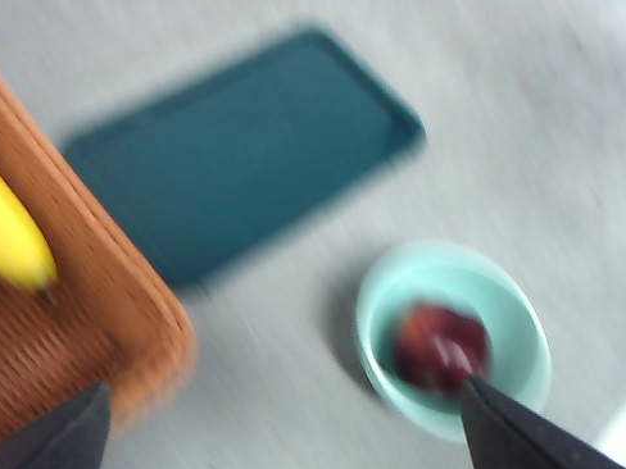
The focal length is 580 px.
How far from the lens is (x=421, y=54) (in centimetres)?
55.9

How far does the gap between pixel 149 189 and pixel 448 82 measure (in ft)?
0.96

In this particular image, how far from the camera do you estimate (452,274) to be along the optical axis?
41.9 cm

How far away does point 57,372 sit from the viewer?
0.34 m

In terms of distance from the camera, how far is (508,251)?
471 mm

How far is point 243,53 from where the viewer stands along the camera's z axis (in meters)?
0.51

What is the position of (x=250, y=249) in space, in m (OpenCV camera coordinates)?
(-0.045, 0.011, 0.415)

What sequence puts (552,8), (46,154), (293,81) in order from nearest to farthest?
1. (46,154)
2. (293,81)
3. (552,8)

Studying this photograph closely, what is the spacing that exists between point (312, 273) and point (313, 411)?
9.9 centimetres

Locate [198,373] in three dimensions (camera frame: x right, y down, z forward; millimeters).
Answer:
(-74, 90, 369)

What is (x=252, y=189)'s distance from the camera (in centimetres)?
44.0

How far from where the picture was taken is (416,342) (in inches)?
14.37

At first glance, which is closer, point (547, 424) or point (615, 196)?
point (547, 424)

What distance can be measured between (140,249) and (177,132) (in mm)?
106

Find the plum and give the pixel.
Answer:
(440, 346)

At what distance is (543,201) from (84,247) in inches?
14.52

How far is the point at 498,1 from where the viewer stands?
2.040ft

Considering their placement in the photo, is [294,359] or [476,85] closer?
[294,359]
